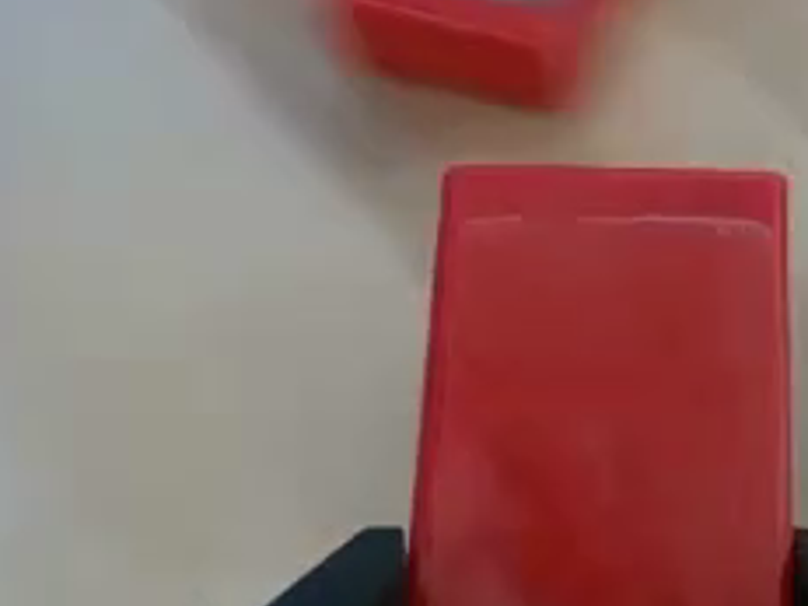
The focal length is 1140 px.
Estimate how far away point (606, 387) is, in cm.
10.2
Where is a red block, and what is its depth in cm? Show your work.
Position in the image: (599, 506)
Endpoints: (417, 485), (788, 506)
Size in the image = √((788 - 417)² + (506 - 485)²) = 372 px
Actual size ≈ 3.2 cm
Distance = focal length · actual size / size in the image = 1140 · 3.2 / 372 = 9.8 cm
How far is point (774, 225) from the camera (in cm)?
10.7
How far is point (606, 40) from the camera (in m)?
0.149
